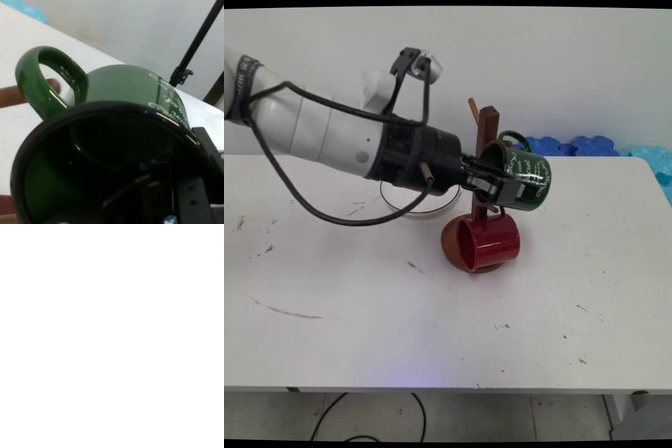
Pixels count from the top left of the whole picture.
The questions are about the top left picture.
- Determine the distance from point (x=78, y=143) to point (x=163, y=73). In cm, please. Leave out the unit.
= 100.6
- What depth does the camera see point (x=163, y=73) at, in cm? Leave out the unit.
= 117.5
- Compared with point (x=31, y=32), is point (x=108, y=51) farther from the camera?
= Yes.
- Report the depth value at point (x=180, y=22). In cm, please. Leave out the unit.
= 102.6
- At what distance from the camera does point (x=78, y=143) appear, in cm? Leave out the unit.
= 19.7
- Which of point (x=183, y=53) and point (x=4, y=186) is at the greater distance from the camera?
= point (x=183, y=53)
